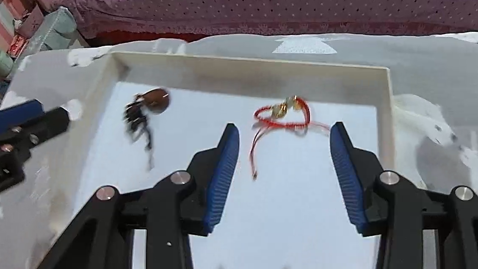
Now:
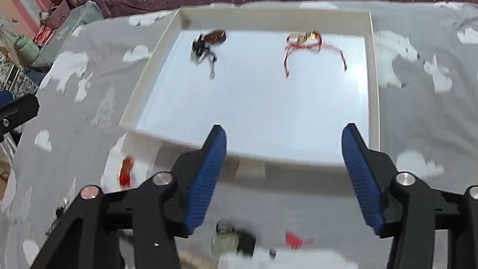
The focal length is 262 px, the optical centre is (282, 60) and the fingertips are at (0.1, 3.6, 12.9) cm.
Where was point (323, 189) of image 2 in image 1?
out of view
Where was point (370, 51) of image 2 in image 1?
[386, 133]
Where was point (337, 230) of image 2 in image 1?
out of view
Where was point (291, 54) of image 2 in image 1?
[262, 137]
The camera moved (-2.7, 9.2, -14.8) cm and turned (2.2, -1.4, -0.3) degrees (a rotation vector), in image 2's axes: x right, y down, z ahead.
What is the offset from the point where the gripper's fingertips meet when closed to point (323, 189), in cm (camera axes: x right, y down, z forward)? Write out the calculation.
Match in image 1: out of view, so can't triangulate
Depth by eye ≈ 26.1 cm
Right of the camera ≈ 4.5 cm
Down from the camera ≈ 14.3 cm
Offset = (right, down, depth) - fingertips = (4.5, 14.3, 26.1) - (0.1, 3.6, 12.9) = (4.4, 10.7, 13.2) cm
If I closed now, would that point be between the fingertips? no
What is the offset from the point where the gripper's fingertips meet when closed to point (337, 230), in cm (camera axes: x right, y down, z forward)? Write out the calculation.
Match in image 1: out of view, so can't triangulate
Depth by eye ≈ 22.9 cm
Right of the camera ≈ 5.8 cm
Down from the camera ≈ 18.0 cm
Offset = (right, down, depth) - fingertips = (5.8, 18.0, 22.9) - (0.1, 3.6, 12.9) = (5.7, 14.4, 10.0) cm
If I closed now, would that point be between the fingertips? no
